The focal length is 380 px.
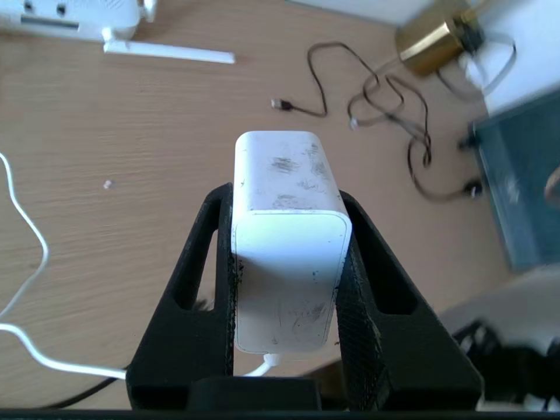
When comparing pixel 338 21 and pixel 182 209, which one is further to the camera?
pixel 338 21

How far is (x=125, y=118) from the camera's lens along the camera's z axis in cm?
43.9

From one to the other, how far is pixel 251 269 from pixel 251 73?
50.5 cm

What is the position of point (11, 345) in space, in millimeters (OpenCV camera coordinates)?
(-246, 124, 329)

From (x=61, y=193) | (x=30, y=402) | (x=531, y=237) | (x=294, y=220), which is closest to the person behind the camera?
(x=294, y=220)

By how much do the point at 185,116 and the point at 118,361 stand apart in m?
0.296

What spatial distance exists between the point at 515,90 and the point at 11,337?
105.8 centimetres

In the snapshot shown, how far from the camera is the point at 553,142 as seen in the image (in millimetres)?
752

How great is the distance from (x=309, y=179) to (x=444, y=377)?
5.5 cm

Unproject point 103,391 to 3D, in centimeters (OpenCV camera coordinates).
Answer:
(-17.3, 17.8, 35.8)

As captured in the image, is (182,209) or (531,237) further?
(531,237)

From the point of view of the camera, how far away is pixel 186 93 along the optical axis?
0.491m

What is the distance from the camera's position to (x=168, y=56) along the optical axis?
48.8 centimetres

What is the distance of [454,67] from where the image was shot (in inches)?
33.72

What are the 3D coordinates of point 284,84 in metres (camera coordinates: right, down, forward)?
(0.005, -0.191, 0.585)

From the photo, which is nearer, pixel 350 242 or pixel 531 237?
pixel 350 242

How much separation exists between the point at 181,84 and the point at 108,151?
0.452 feet

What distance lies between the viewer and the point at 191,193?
0.459 metres

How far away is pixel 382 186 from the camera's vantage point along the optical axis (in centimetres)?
64.1

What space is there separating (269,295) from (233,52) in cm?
51.3

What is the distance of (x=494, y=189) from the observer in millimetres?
830

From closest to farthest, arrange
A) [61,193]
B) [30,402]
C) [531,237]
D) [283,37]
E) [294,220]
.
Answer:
[294,220] < [30,402] < [61,193] < [283,37] < [531,237]

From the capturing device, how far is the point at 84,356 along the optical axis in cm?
35.8
